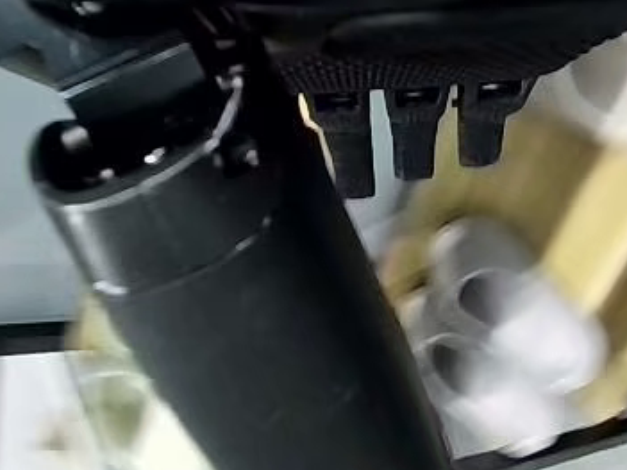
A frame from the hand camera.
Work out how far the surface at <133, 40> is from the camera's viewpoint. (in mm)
~56 mm
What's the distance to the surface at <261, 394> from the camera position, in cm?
~6.3 cm
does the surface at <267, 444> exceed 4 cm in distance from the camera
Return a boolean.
True
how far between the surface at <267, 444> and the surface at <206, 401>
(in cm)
~1.0 cm
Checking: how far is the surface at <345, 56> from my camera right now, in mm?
~64 mm
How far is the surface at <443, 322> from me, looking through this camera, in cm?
~59.0 cm
